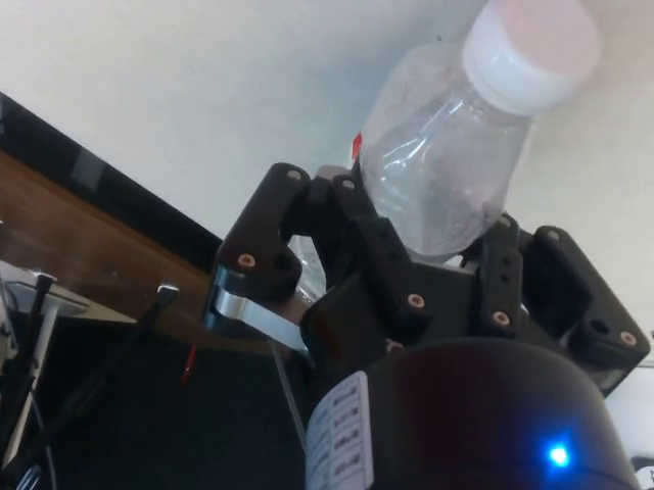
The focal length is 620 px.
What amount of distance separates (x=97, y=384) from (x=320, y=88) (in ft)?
2.280

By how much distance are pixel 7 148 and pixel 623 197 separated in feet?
1.847

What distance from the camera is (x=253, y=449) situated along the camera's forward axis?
1.227 m

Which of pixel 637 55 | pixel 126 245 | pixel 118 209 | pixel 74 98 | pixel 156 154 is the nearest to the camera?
pixel 637 55

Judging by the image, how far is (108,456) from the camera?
4.445 ft

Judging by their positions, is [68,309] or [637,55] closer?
[637,55]

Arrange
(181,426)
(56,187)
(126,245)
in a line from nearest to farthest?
(56,187) < (126,245) < (181,426)

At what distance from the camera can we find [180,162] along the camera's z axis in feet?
1.456

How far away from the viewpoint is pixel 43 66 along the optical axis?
36.4cm

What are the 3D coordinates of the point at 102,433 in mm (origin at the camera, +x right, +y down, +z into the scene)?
(-500, 392, 1385)

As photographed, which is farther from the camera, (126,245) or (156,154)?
(126,245)

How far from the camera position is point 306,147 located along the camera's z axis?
1.266 feet

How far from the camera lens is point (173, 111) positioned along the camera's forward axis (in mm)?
380

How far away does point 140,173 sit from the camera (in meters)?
0.476

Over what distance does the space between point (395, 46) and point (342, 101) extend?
0.182 ft

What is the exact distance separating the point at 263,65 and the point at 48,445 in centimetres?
78.4

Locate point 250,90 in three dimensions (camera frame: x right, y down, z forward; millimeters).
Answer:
(-43, -91, 340)

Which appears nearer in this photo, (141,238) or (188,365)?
(141,238)

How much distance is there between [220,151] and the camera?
1.364ft

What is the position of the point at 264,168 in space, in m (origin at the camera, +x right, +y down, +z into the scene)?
(-0.044, -0.060, 0.425)

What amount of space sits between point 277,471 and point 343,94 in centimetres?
100.4

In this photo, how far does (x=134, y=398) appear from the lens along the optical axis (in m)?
1.378

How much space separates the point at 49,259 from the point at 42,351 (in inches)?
18.23
